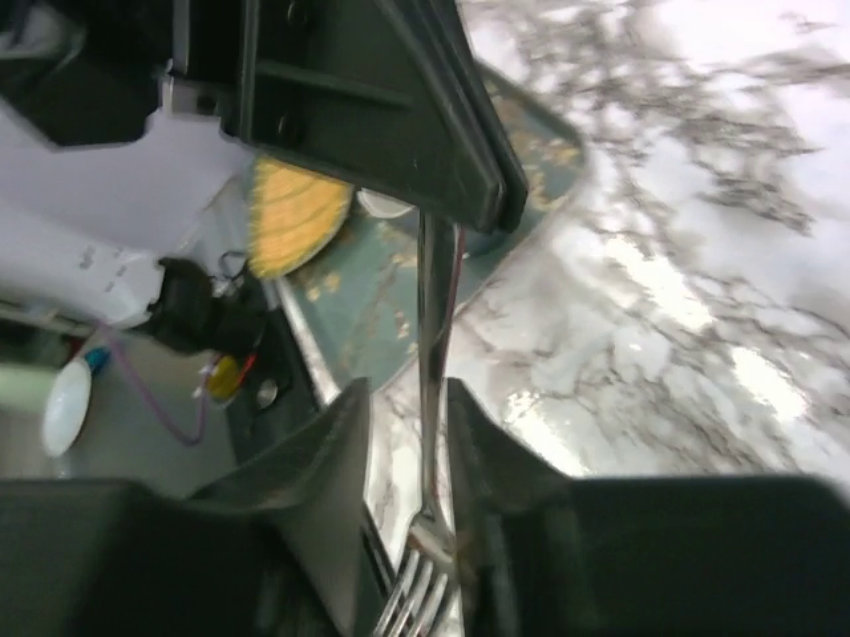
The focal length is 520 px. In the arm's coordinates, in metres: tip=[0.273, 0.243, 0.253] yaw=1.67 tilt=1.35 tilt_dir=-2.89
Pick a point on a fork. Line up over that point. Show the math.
Fork: pixel (405, 604)
Spot straight below the gripper: (640, 479)
Gap right in the picture: about -0.187 m
Gap up in the picture: about -0.075 m
Picture right, in the arm's axes = (cos(yaw), sin(yaw)) = (cos(1.67), sin(1.67)) = (-0.099, 0.995)
Picture up, in the arm's axes = (-sin(yaw), cos(yaw)) = (-0.995, -0.099)
Move = gap right * picture right + gap up * picture up = -0.187 * (-0.099, 0.995) + (-0.075) * (-0.995, -0.099) = (0.093, -0.179) m
New position = tip + move = (0.273, 0.243) + (0.093, -0.179) = (0.366, 0.064) m
Length of the move = sqrt(0.093^2 + (-0.179)^2) = 0.202 m
Lined up before moving (within 0.02 m)? 0.202 >= 0.02, so no
